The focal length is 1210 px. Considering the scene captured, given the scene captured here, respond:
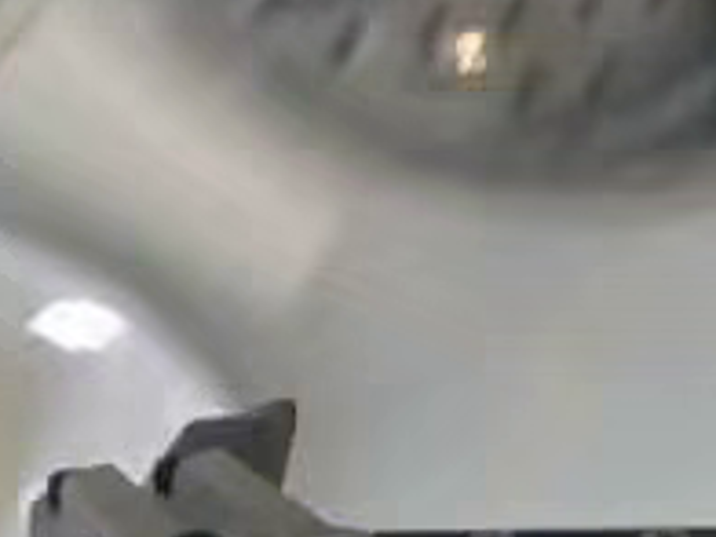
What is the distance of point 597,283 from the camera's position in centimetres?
51.1

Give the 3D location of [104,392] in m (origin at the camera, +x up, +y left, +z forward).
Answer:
(-0.043, 0.088, 0.449)

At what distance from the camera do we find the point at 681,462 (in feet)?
1.762

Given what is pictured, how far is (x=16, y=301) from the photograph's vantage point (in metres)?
0.431

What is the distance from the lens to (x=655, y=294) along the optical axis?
20.47 inches

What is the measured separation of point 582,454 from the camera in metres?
0.522

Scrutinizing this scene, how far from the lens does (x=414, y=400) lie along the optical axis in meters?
0.496

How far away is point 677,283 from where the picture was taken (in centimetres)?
52.2

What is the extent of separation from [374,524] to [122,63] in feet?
0.935

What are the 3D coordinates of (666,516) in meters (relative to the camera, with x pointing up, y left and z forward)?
(-0.110, -0.138, 0.540)

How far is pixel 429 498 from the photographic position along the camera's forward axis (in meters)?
0.505

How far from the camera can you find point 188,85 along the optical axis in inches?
10.41

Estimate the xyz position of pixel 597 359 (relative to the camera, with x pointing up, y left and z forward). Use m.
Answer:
(-0.039, -0.103, 0.517)
